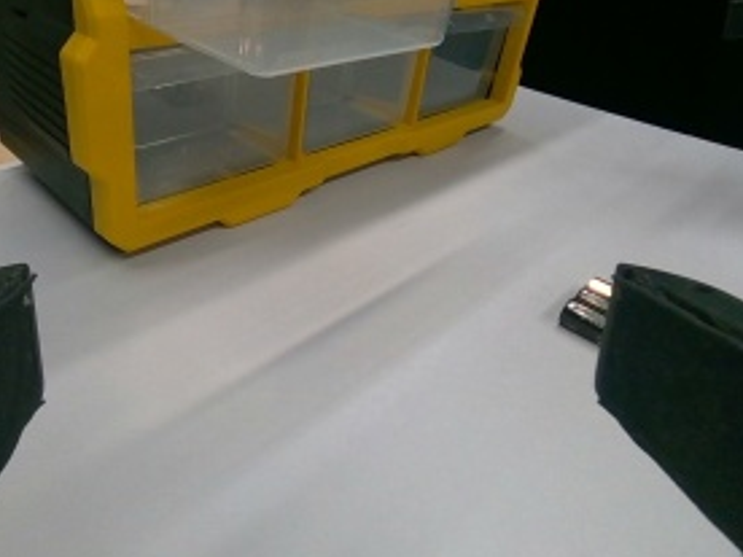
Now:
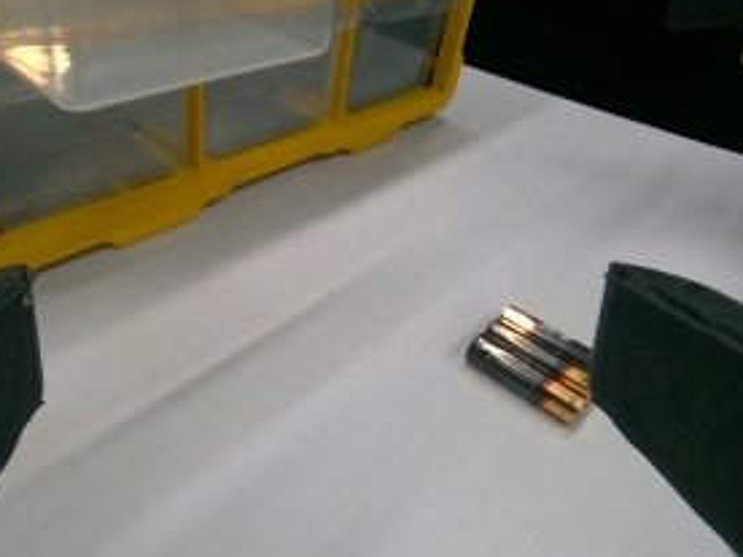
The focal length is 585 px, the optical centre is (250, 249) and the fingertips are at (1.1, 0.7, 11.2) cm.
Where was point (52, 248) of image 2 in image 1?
[176, 223]
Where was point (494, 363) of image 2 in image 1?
[589, 323]
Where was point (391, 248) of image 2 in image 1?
[473, 233]
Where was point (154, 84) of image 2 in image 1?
[308, 62]
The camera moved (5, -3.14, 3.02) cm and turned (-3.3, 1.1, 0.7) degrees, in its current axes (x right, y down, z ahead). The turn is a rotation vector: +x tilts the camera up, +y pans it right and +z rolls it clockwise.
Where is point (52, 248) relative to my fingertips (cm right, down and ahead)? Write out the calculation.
Match in image 1: (176, 223)
Lens distortion: small
Without the rotation = (176, 223) rotated by (3.3, -1.1, -0.7) degrees = (164, 190)
Parallax in x = 164 - 52 = 112 px
Pixels from centre = 164 - 250 = -86 px
Depth = (focal length · move right - pixels from centre · move ahead) / parallax = (585 · 5 - (-86) · 3.02) / 112 = (2925 - (-259.72)) / 112 = 3184.72 / 112 = 28.4 cm
Right of the camera = (x - centre x) · depth / focal length = (52 - 250) · 28.4 / 585 = -9.6 cm
Down from the camera = (y - centre y) · depth / focal length = (248 - 249) · 28.4 / 585 = 0.0 cm
From the fingertips = (right, down, depth) - fingertips = (-9.6, 0.0, 28.4) - (1.1, 0.7, 11.2) = (-10.7, -0.7, 17.2) cm
Between the fingers? no
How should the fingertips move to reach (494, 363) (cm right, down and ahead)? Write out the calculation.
Match in image 1: (589, 323)
Lens distortion: small
Without the rotation = (589, 323) rotated by (3.3, -1.1, -0.7) degrees = (573, 284)
Parallax in x = 573 - 494 = 79 px
Pixels from centre = 573 - 250 = 323 px
Depth = (focal length · move right - pixels from centre · move ahead) / parallax = (585 · 5 - 323 · 3.02) / 79 = (2925 - 975.46) / 79 = 1949.54 / 79 = 24.7 cm
Right of the camera = (x - centre x) · depth / focal length = (494 - 250) · 24.7 / 585 = 10.3 cm
Down from the camera = (y - centre y) · depth / focal length = (363 - 249) · 24.7 / 585 = 4.8 cm
From the fingertips = (right, down, depth) - fingertips = (10.3, 4.8, 24.7) - (1.1, 0.7, 11.2) = (9.2, 4.1, 13.5) cm
Between the fingers? no
